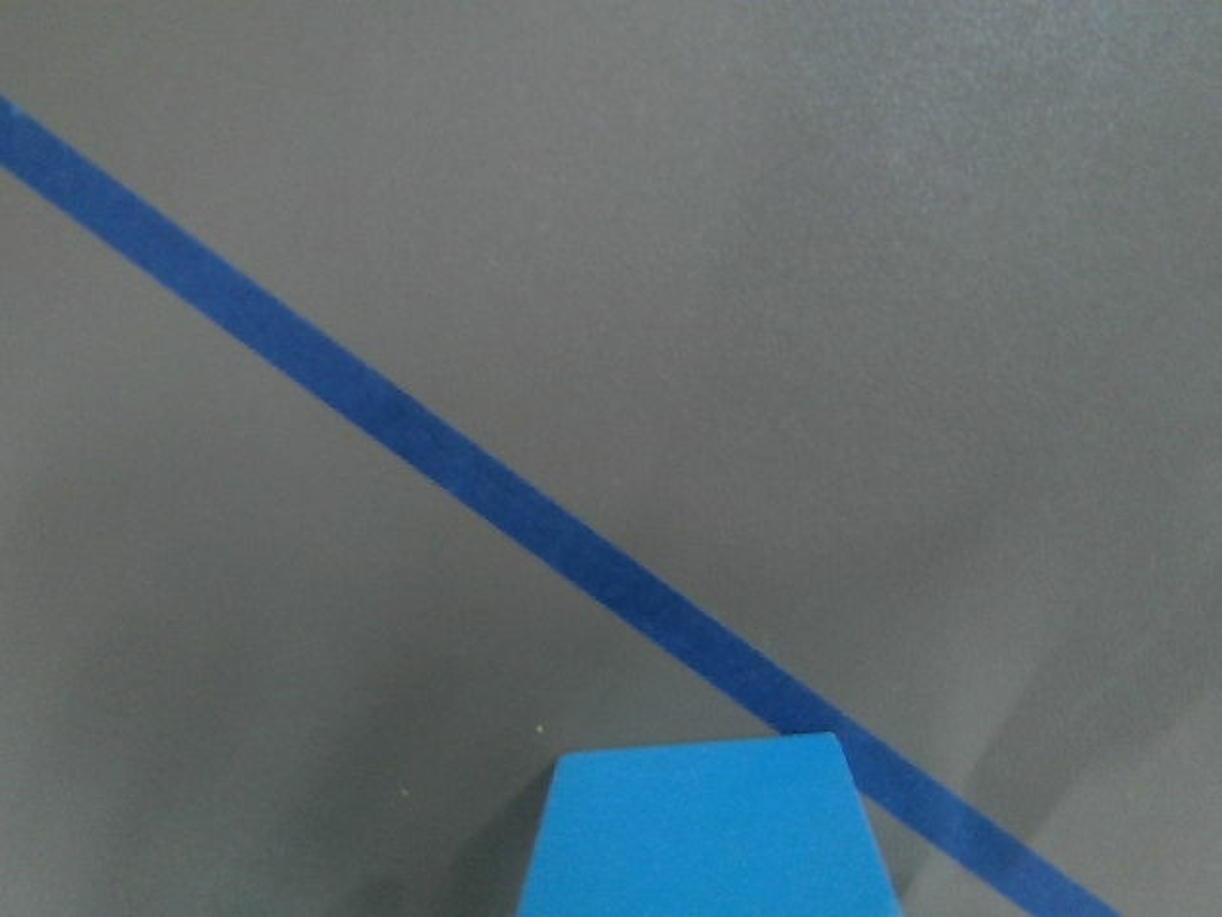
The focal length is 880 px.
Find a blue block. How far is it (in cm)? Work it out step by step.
Pixel: (715, 830)
Edges: (543, 826), (867, 826)
Size in the image = 867 − 543 = 324 px
Real size ≈ 4.8 cm
Depth = focal length × real size ÷ size in the image = 880 × 4.8 ÷ 324 = 13.0 cm
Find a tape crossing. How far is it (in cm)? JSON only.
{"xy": [35, 153], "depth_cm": 14.9}
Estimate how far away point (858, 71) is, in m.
0.14
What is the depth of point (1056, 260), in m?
0.14
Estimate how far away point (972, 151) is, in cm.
13.9
